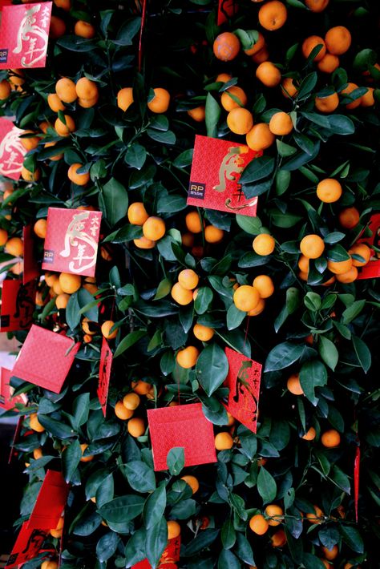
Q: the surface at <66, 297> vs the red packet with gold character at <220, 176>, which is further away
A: The surface at <66, 297> lies farther out.
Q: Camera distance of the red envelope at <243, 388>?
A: Close to 75 cm.
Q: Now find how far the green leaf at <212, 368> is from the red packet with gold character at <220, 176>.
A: I get 23 cm.
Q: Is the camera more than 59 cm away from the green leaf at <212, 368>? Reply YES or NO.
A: YES
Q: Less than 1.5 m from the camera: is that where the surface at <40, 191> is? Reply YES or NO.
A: YES
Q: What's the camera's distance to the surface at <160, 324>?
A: That's 81 cm.
